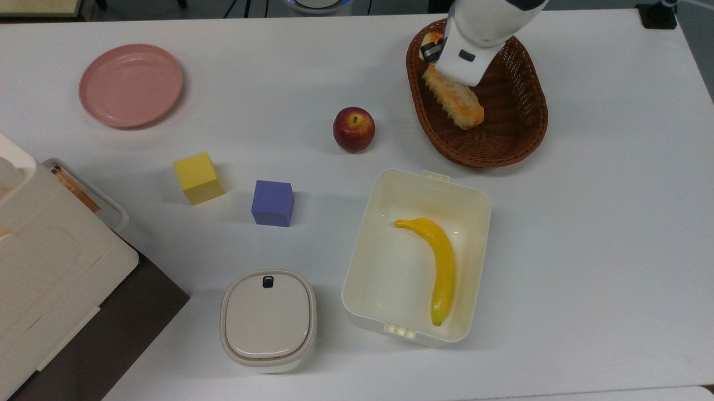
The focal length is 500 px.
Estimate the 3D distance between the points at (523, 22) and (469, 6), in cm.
6.5
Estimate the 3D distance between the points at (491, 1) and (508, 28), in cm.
4.8
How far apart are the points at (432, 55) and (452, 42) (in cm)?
12.5
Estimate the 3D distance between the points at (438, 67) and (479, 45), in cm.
5.9
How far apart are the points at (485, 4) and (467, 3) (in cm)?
4.2
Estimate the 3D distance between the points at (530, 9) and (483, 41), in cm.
10.4
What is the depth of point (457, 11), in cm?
63.3
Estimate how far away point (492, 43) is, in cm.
63.3
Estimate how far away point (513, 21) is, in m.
0.548
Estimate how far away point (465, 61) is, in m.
0.659
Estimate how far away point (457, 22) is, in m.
0.638
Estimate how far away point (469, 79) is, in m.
0.666
